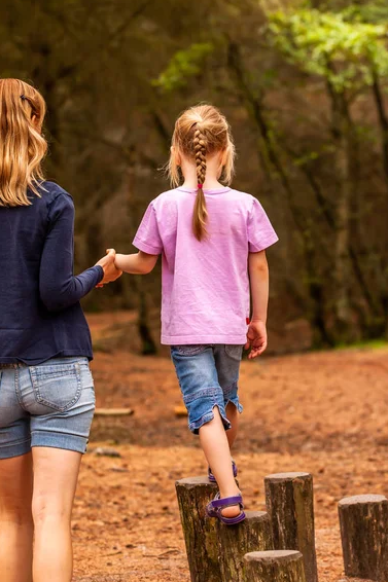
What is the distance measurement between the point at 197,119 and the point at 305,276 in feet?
58.2

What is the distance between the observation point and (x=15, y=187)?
3.12 meters

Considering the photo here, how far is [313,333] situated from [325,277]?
8.61 feet

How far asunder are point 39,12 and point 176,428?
7.00 m

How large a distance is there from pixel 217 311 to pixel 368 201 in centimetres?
2148

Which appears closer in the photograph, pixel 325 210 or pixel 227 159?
pixel 227 159

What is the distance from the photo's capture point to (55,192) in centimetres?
316

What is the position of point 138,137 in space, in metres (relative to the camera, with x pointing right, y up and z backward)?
(-1.33, 3.69, -21.91)

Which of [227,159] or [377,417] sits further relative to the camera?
[377,417]

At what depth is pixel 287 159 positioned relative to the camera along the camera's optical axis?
21.7 meters

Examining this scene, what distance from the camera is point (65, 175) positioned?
54.2 ft

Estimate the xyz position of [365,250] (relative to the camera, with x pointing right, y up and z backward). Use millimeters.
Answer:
(4473, 1058, -23763)

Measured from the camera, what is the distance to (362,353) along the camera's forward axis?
1827 centimetres

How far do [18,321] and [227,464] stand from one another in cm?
98

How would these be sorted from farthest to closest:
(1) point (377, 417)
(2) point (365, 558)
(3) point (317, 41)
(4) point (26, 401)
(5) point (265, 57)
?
(5) point (265, 57) → (3) point (317, 41) → (1) point (377, 417) → (2) point (365, 558) → (4) point (26, 401)

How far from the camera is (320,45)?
16188 millimetres

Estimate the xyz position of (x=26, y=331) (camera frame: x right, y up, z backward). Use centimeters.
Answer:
(-57, -14, -312)

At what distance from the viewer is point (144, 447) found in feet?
29.5

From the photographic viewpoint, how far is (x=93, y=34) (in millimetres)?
15014

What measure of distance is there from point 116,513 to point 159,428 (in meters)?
3.83

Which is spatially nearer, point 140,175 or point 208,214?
point 208,214

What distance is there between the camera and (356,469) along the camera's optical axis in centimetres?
790

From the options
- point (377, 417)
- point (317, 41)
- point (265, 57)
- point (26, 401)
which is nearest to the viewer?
point (26, 401)
